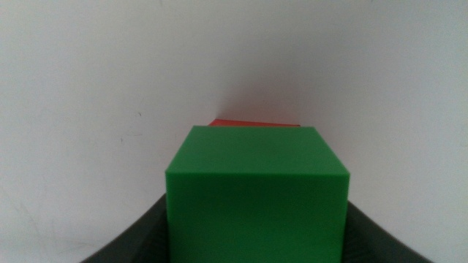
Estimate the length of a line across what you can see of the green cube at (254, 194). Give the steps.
Real size ≈ 5.4 cm
Edge pixels: (166, 194), (347, 194)
Apparent size = 347 - 166 = 181 px
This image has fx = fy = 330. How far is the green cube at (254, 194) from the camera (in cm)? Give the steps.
Distance = focal length · real size / apparent size = 330 · 5.4 / 181 = 9.8 cm
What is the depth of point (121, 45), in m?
0.188
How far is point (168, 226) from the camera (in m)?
0.098
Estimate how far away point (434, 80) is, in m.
0.180
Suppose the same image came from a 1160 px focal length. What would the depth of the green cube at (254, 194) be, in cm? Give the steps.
Distance = focal length · real size / apparent size = 1160 · 5.4 / 181 = 34.6 cm
